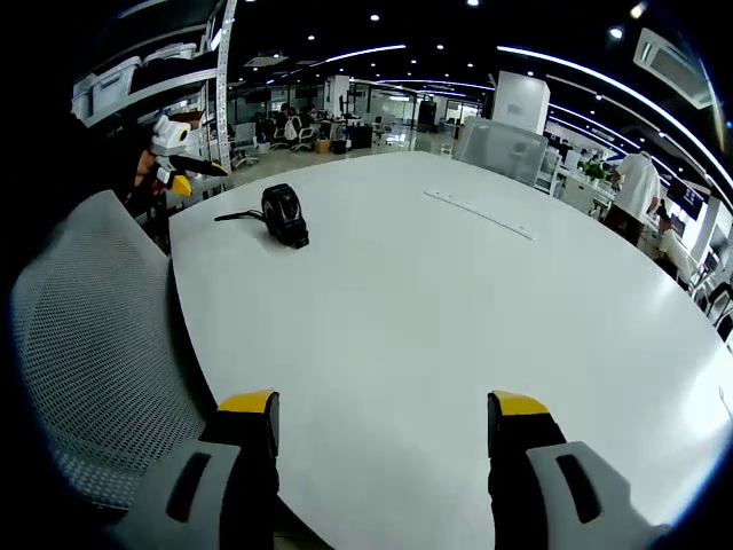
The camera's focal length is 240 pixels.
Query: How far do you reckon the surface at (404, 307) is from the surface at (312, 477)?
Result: roughly 0.205 m
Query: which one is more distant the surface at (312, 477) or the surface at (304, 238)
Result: The surface at (304, 238) sits farther back.
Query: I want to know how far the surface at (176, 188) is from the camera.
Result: 0.281 m, roughly.
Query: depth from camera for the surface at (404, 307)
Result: 0.281 m, roughly.
